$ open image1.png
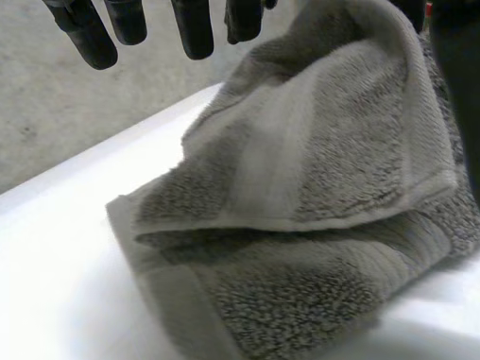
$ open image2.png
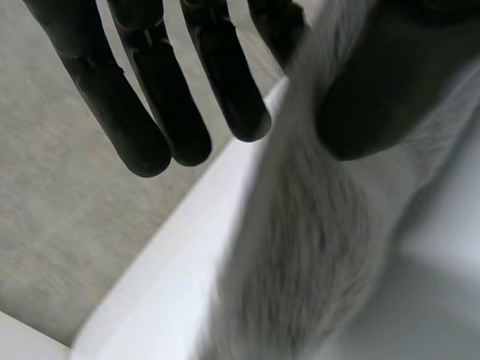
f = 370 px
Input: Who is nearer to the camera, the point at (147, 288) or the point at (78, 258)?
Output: The point at (147, 288).
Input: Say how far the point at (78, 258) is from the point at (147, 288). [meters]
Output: 0.168 metres.
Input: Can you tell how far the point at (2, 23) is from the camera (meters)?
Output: 0.520 metres.
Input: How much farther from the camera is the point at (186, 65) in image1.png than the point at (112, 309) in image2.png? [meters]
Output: 0.345 metres.
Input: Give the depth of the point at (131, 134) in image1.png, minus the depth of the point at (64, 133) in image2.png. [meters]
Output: 0.156 metres.
